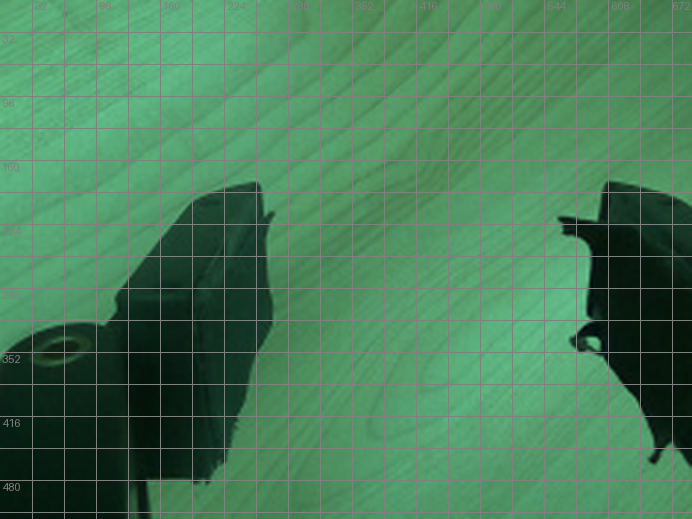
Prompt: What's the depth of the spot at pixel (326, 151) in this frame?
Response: approx. 211 mm

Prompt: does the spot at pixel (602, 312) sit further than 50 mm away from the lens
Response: yep

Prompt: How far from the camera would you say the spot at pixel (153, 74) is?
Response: approx. 206 mm

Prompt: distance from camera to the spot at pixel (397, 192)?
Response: approx. 212 mm

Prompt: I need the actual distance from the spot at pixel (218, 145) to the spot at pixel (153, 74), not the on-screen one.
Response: approx. 31 mm

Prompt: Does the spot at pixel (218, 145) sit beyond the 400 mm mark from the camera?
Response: nope

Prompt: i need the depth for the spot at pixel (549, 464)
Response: approx. 203 mm

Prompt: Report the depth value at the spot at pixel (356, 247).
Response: approx. 206 mm

